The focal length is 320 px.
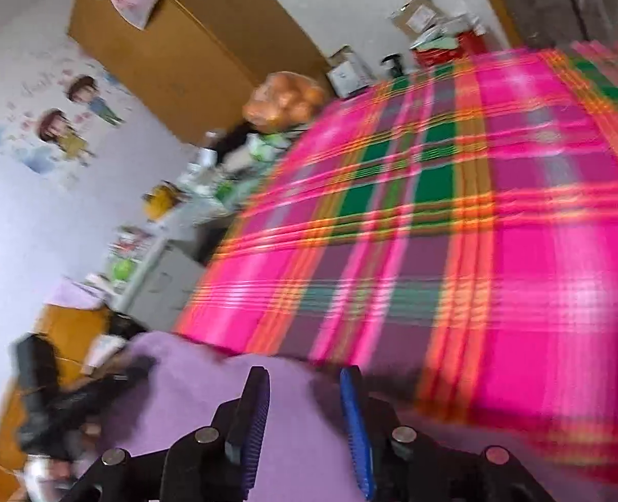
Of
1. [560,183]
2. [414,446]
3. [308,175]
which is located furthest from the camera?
[308,175]

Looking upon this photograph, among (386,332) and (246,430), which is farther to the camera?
(386,332)

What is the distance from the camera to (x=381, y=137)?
32.8 centimetres

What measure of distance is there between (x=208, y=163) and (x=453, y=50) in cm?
101.7

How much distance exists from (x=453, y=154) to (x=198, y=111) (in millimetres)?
1536

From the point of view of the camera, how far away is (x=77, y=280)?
1305 millimetres

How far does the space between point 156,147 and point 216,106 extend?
53.1cm

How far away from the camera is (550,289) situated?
0.119 metres

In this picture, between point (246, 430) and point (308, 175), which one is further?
point (308, 175)

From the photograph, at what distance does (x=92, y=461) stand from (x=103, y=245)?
4.959ft

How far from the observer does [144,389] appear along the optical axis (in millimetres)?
262

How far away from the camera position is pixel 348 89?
1.434 metres

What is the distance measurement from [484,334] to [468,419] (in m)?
0.041

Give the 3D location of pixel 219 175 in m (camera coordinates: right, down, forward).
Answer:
(-0.297, -0.257, 1.009)

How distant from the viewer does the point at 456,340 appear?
13.6 cm

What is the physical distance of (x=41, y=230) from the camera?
1.179 metres

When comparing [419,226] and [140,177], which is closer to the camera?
[419,226]

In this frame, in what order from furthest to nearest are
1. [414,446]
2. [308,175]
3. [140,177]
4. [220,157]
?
[140,177] → [220,157] → [308,175] → [414,446]

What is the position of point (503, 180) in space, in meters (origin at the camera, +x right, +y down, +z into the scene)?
(0.131, -0.053, 0.182)

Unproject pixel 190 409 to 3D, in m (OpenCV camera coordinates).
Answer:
(-0.091, 0.119, 0.206)

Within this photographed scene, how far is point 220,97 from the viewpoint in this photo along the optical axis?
1.308 metres

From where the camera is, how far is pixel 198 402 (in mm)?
206

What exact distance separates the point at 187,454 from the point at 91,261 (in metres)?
1.712
